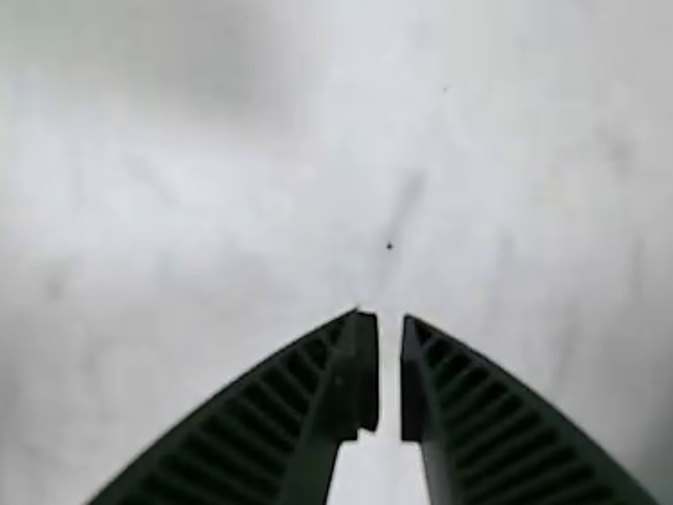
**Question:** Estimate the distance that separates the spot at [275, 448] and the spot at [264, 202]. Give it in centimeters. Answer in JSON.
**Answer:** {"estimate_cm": 7.1}

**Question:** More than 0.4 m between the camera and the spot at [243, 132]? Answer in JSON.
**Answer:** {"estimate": false}

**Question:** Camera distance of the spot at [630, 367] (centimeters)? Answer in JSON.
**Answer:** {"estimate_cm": 17.7}

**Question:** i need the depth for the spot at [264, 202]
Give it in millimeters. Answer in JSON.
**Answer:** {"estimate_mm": 165}

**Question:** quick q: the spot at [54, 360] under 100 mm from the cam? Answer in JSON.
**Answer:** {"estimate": false}

